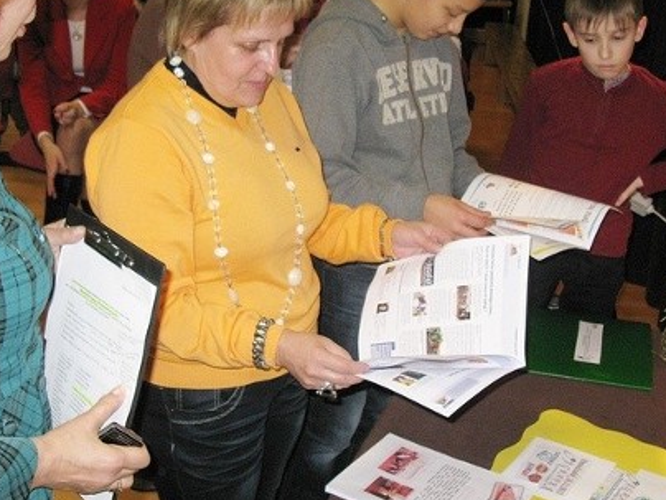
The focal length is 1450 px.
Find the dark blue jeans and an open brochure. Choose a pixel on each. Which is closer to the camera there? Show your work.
Dark blue jeans: at (328, 418), depth: about 272.0 cm
Open brochure: at (447, 320), depth: about 207.5 cm
Compare the depths: 207.5 < 272.0
Answer: open brochure
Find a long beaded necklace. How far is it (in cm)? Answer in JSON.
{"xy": [216, 200], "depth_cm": 209.7}
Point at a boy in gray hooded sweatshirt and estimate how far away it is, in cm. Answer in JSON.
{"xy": [384, 147], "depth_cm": 257.5}
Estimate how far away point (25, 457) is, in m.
1.743
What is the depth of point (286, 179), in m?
2.216
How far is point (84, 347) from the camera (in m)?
1.876
